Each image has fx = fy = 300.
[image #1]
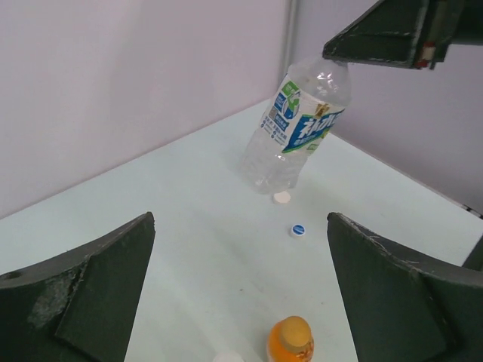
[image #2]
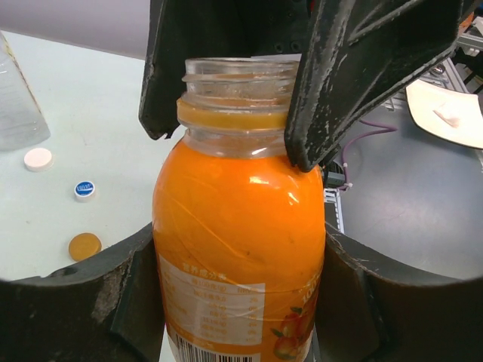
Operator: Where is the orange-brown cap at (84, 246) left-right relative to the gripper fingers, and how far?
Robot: left by 21.8 cm
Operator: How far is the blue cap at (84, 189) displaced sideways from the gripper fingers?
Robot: left by 24.1 cm
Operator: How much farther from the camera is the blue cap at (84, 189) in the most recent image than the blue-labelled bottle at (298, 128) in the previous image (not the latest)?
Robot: 13.7 cm
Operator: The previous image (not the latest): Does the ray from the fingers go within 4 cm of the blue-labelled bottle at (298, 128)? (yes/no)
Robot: no
